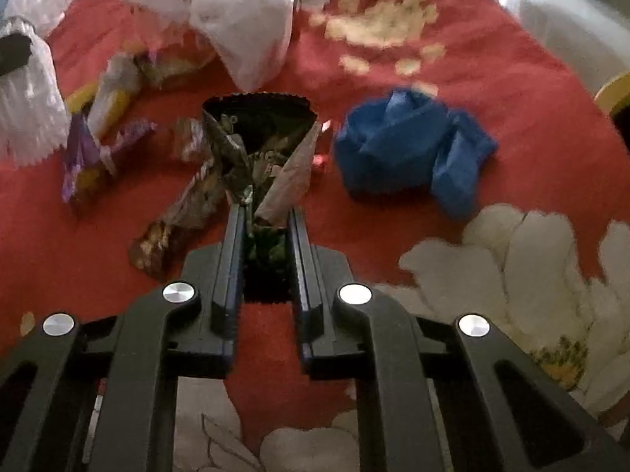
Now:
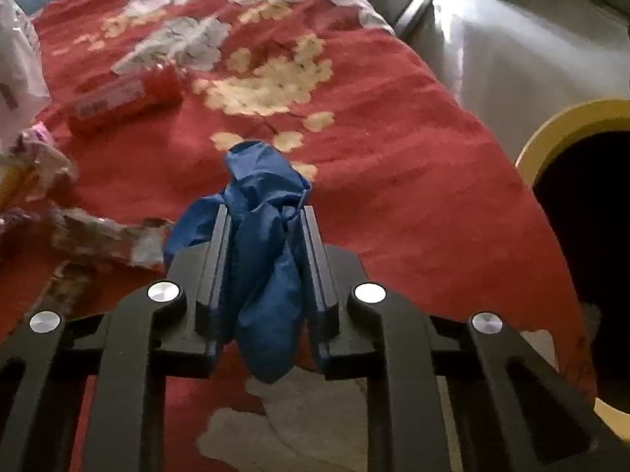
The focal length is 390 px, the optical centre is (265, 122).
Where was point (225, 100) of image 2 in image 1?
[345, 32]
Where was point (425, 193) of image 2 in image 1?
[529, 110]
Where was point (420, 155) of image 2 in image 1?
[521, 81]
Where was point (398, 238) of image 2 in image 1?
[513, 141]
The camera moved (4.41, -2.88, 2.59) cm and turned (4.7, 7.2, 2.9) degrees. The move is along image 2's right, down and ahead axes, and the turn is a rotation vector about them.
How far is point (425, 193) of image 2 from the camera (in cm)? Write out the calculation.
Match in image 1: (529, 110)
Lens distortion: too large to triangulate
Depth ~ 15.4 cm
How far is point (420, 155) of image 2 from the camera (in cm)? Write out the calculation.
Match in image 1: (521, 81)
Lens distortion: too large to triangulate
Depth ~ 17.2 cm
